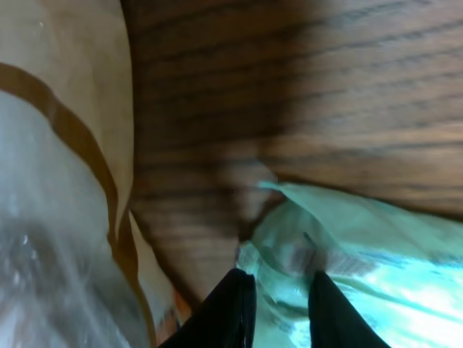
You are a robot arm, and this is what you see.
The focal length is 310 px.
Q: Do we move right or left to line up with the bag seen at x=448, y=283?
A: right
